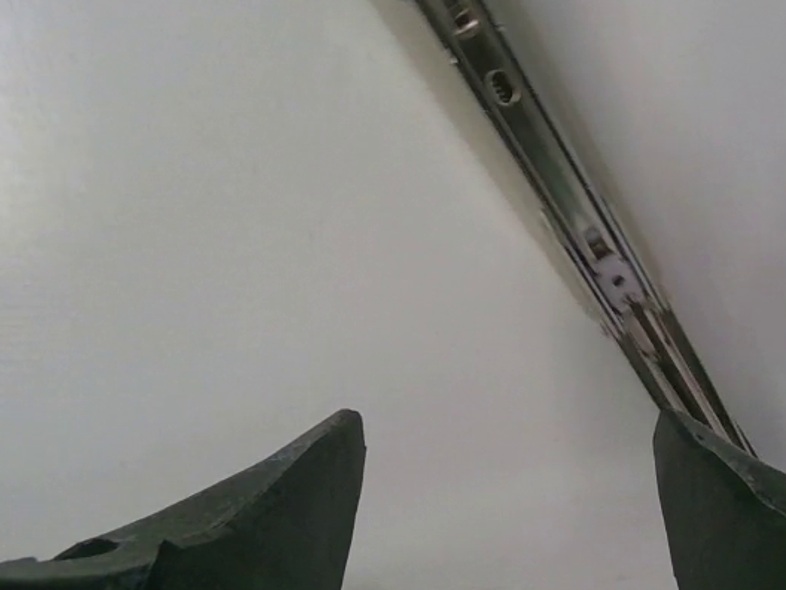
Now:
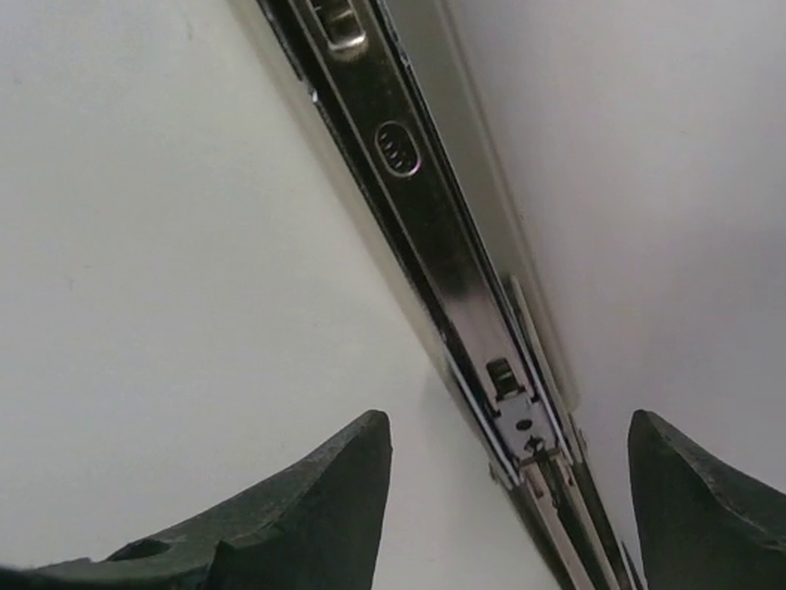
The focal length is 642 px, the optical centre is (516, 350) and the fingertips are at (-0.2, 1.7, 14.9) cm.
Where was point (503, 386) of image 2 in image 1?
[599, 251]
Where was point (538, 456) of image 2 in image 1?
[634, 308]
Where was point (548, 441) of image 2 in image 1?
[639, 294]
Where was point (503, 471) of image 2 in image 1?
[611, 322]
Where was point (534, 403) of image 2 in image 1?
[623, 262]
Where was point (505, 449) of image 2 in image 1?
[609, 303]
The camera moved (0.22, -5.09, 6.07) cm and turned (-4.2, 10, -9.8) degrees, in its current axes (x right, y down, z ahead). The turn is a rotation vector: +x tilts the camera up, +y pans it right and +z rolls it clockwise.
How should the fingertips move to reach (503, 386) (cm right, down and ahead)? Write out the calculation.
Match in image 1: (599, 251)
Lens distortion: small
With the camera's turn undone = (599, 251) rotated by (4.2, -10, 9.8) degrees = (507, 210)
Disparity in y = 210 - 386 = -176 px
Pixels from centre = 210 - 350 = -140 px
Depth = (focal length * move down - pixels from centre * move ahead) / disparity = (642 * (-5.09) - (-140) * 6.07) / (-176) = (-3267.78 - (-849.8)) / (-176) = -2417.98 / (-176) = 13.7 cm
Right of the camera = (x - centre x) * depth / focal length = (503 - 516) * 13.7 / 642 = -0.3 cm
Down from the camera = (y - centre y) * depth / focal length = (386 - 350) * 13.7 / 642 = 0.8 cm
From the fingertips = (right, down, depth) - fingertips = (-0.3, 0.8, 13.7) - (-0.2, 1.7, 14.9) = (-0.1, -0.9, -1.2) cm
Is that point where the fingertips would close? maybe
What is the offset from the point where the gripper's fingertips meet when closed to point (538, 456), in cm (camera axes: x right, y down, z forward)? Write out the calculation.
Match in image 1: (634, 308)
Lens distortion: small
With the camera's turn undone = (634, 308) rotated by (4.2, -10, 9.8) degrees = (531, 273)
Disparity in y = 273 - 456 = -183 px
Pixels from centre = 273 - 350 = -77 px
Depth = (focal length * move down - pixels from centre * move ahead) / disparity = (642 * (-5.09) - (-77) * 6.07) / (-183) = (-3267.78 - (-467.39)) / (-183) = -2800.39 / (-183) = 15.3 cm
Right of the camera = (x - centre x) * depth / focal length = (538 - 516) * 15.3 / 642 = 0.5 cm
Down from the camera = (y - centre y) * depth / focal length = (456 - 350) * 15.3 / 642 = 2.5 cm
From the fingertips = (right, down, depth) - fingertips = (0.5, 2.5, 15.3) - (-0.2, 1.7, 14.9) = (0.7, 0.8, 0.4) cm
Is that point where the fingertips would close? yes
